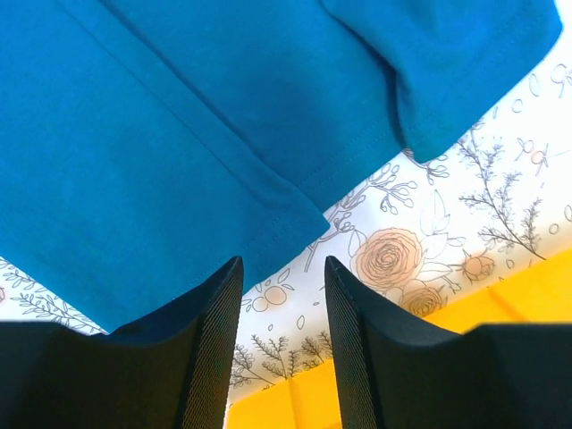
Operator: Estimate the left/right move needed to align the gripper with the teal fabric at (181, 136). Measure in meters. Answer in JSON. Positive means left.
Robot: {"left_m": 0.044}
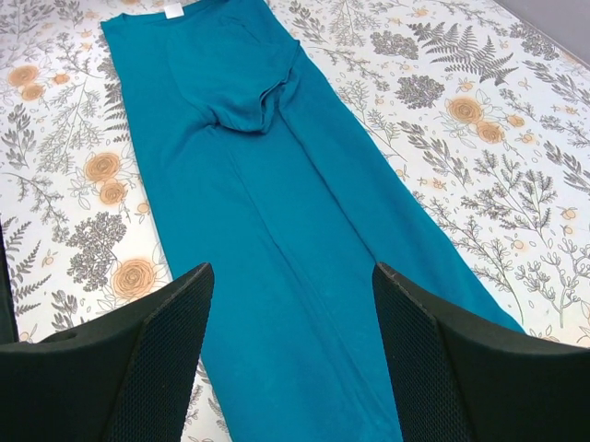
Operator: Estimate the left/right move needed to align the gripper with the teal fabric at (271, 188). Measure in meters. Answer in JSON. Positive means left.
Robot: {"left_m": 0.025}
